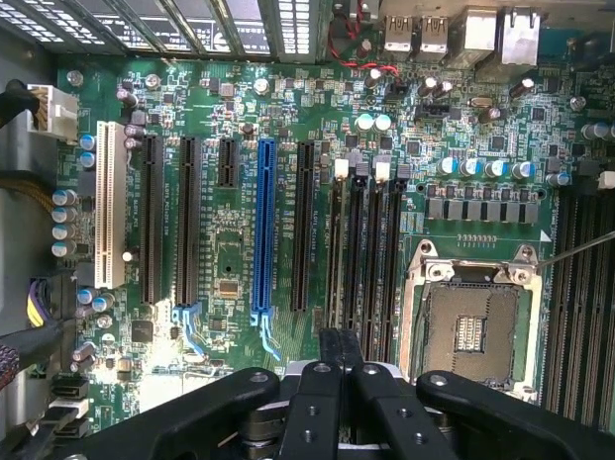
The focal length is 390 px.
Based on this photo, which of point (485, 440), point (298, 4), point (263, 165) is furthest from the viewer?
point (263, 165)

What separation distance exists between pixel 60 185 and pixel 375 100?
17.5 cm

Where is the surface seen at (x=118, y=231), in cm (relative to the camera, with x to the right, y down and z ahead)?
(-9.8, 0.1, 20.1)

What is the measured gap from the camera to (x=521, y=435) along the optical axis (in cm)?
8.3

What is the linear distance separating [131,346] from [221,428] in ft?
0.477

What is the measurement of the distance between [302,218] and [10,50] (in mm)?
161

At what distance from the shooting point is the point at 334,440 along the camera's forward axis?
0.076 metres

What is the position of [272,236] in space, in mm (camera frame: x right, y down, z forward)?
(-19, 4, 209)

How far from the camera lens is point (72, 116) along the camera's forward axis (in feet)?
0.644

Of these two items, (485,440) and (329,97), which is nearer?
(485,440)

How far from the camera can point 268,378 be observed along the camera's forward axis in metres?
0.104

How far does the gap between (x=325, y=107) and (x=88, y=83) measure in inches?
4.98

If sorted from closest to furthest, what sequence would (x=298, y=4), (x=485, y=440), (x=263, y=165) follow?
(x=485, y=440)
(x=298, y=4)
(x=263, y=165)

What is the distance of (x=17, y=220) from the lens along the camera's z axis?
190mm

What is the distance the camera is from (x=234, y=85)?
0.677 ft

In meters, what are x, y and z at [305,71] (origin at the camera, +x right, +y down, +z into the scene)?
(-0.001, -0.084, 0.207)

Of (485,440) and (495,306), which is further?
(495,306)

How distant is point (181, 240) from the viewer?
7.99 inches

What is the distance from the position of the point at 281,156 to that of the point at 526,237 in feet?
0.461

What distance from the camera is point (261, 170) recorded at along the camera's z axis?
0.202m

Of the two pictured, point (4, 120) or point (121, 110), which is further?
point (121, 110)

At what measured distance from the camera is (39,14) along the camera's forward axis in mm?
163

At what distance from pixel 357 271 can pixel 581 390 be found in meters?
0.145
